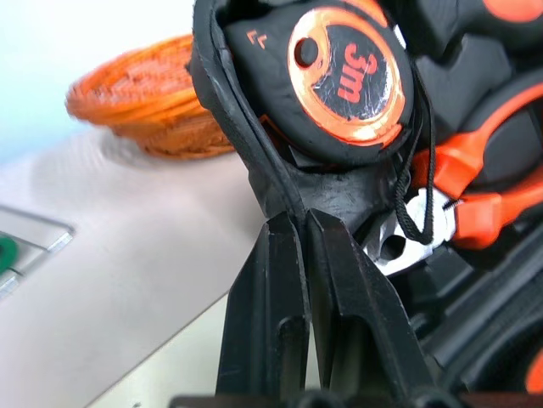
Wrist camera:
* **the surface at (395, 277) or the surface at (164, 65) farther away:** the surface at (164, 65)
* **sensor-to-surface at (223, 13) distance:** 85 mm
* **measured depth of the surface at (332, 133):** 94 mm
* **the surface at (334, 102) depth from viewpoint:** 95 mm
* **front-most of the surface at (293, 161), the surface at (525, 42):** the surface at (293, 161)
